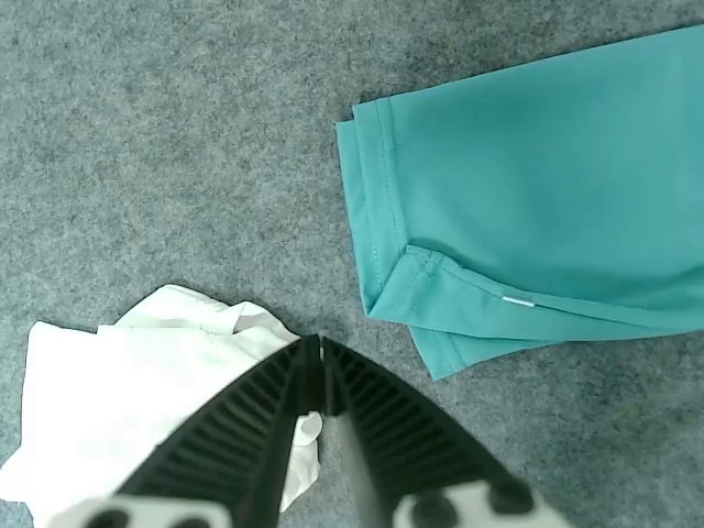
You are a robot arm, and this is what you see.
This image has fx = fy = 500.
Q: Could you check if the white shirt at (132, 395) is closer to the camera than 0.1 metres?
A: No
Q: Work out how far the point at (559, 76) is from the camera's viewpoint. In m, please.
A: About 0.242 metres from the camera.
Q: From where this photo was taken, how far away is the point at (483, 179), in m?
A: The camera is 0.250 metres from the point at (483, 179).
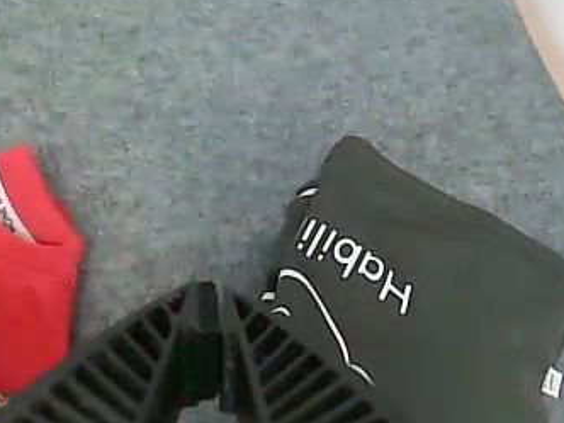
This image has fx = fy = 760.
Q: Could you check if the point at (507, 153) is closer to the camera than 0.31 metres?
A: No
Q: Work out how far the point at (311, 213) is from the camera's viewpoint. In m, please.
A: About 0.407 metres from the camera.
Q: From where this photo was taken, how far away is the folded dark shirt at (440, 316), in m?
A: The camera is 0.405 metres from the folded dark shirt at (440, 316).
